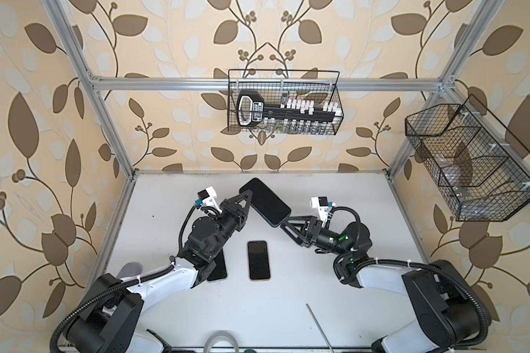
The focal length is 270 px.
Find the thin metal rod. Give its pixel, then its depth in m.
(320, 330), 0.812 m
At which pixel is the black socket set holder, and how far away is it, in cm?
(298, 113), 83.5 cm
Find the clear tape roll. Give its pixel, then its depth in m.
(222, 334), 0.774 m
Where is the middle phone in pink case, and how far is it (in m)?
(259, 261), 0.947 m
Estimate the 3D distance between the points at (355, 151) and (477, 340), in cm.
85.8
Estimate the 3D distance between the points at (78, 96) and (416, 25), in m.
1.072
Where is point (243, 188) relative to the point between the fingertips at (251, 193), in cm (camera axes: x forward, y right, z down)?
0.0, -2.3, -1.3
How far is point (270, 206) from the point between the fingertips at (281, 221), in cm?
5.8
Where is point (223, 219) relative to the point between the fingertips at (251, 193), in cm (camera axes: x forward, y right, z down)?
-6.4, -7.4, 7.0
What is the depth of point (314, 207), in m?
0.782
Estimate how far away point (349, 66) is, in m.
0.896
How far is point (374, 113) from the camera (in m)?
1.040
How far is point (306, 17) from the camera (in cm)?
79.2
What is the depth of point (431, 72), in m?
0.913
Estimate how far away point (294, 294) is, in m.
0.893
